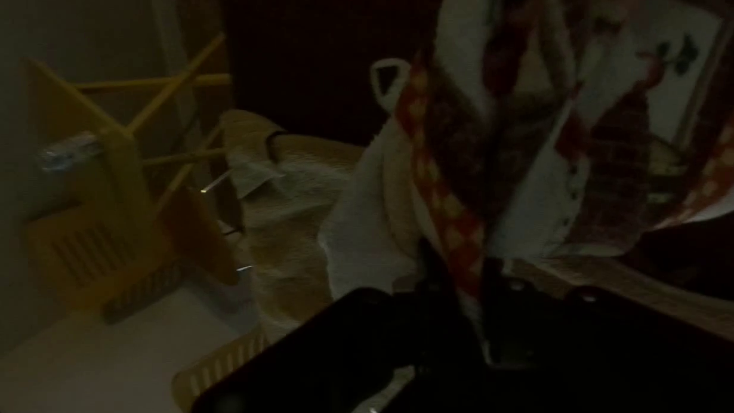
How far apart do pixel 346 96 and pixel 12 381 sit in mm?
1882

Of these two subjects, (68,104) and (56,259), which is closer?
(68,104)

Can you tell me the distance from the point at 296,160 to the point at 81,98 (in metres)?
0.912

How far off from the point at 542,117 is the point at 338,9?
247 millimetres

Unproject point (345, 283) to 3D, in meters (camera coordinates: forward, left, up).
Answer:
(0.189, 0.009, -0.033)

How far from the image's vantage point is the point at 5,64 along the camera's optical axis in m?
1.298

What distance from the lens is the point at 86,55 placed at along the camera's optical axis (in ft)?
4.813

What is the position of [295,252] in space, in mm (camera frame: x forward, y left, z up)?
(528, 86, -56)

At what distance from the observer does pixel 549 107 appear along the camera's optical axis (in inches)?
5.17

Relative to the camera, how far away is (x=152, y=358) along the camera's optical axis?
63.38 inches

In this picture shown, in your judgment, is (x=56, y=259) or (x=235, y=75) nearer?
(x=235, y=75)

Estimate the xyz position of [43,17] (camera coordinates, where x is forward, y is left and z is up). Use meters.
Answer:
(1.326, 0.964, 0.566)

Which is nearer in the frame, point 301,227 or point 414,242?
point 414,242

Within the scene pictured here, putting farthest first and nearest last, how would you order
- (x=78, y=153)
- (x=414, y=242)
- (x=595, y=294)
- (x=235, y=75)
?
(x=78, y=153) > (x=235, y=75) > (x=414, y=242) > (x=595, y=294)

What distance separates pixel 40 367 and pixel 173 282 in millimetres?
522

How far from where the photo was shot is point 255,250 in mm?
572

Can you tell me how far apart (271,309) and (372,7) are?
0.458 m

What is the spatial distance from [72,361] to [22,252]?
0.433 metres

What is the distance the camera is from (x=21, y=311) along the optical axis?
162.7 centimetres

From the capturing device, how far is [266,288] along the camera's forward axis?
617 millimetres

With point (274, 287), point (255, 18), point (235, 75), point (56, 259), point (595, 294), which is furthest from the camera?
point (56, 259)

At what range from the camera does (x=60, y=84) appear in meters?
1.068

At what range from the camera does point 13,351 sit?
165.7 centimetres
